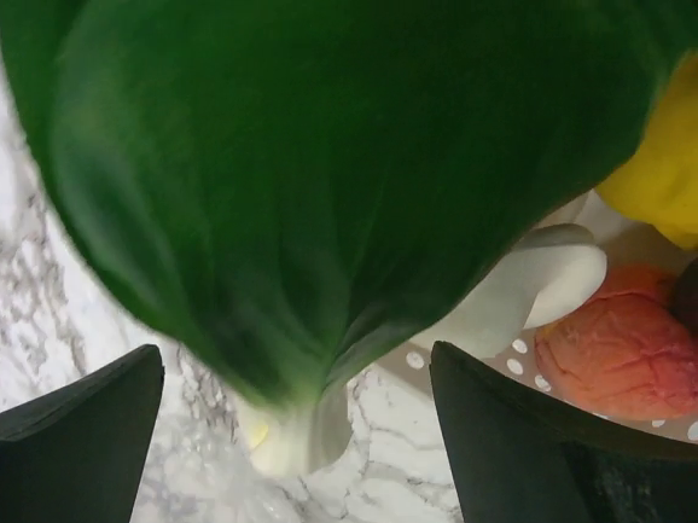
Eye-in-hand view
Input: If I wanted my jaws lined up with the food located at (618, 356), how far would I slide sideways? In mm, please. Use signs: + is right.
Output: +121
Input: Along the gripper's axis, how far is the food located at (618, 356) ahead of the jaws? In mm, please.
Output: 13
